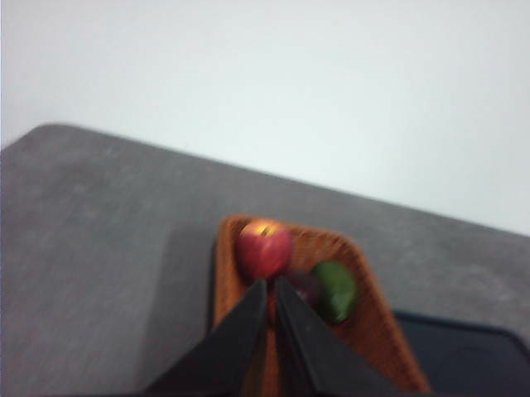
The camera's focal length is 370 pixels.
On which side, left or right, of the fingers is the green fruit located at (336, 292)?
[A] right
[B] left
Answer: A
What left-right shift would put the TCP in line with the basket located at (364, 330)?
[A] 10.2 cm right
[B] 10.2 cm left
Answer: A
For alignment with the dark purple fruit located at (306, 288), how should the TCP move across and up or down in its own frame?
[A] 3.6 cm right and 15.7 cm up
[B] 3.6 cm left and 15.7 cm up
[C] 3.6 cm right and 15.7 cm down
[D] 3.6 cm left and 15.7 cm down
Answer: C
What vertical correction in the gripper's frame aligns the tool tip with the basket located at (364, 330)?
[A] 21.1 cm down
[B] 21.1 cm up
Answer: A
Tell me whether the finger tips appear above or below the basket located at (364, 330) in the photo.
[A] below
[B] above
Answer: B
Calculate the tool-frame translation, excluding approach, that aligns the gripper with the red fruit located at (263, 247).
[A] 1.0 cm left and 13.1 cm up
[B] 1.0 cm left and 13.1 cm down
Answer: B
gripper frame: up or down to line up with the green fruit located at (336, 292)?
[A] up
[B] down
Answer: B
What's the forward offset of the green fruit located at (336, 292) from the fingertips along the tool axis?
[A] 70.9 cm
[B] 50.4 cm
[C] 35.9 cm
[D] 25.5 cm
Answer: D
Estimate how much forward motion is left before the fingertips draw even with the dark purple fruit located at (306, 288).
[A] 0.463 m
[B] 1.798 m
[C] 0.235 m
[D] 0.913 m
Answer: C
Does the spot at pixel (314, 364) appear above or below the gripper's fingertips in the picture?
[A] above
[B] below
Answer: B
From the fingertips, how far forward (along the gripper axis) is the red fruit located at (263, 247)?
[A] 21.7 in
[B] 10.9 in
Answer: B
